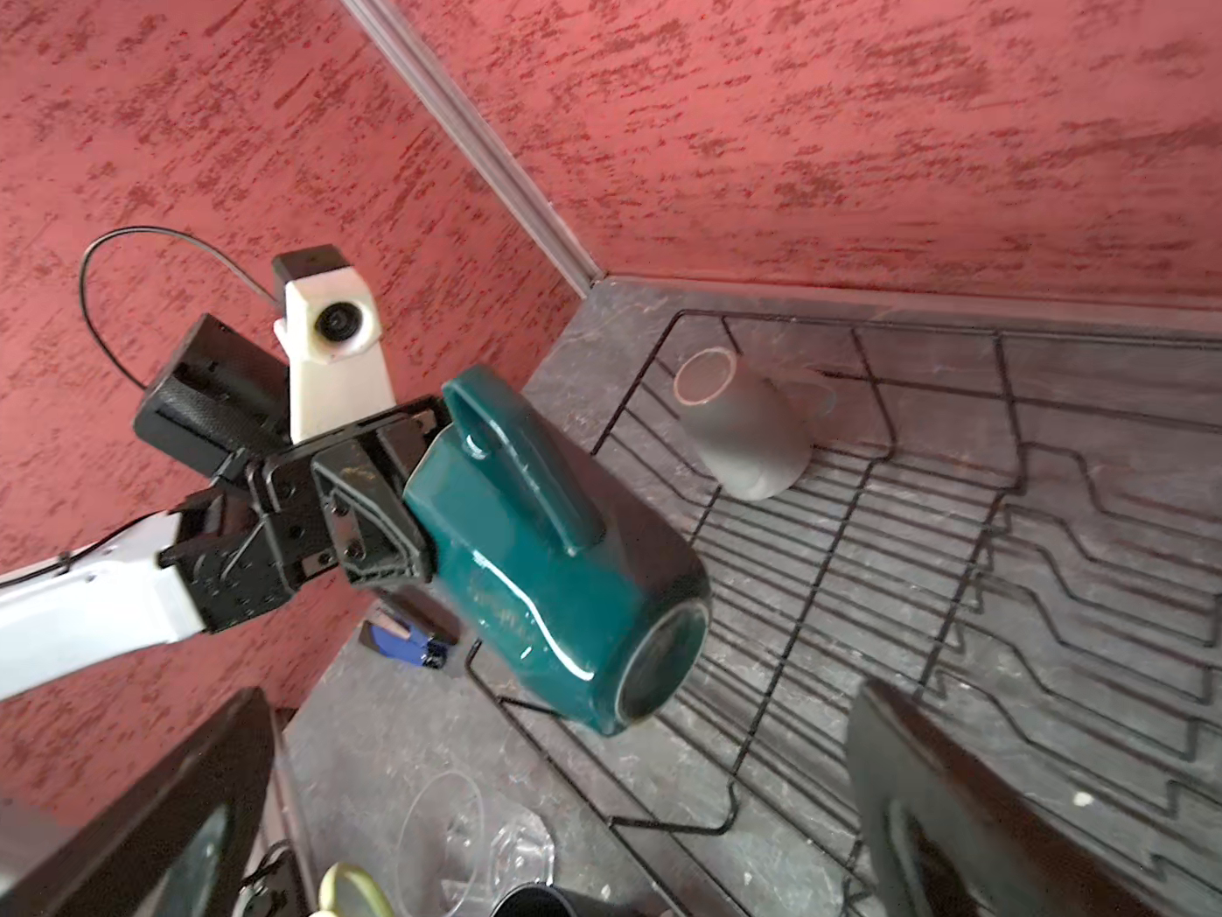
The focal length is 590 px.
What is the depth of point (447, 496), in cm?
23.2
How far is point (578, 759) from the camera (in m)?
0.47
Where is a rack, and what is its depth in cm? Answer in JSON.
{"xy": [1083, 532], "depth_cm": 35.2}
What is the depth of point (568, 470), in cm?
20.2
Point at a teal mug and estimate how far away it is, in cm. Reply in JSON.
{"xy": [576, 579], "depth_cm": 19.1}
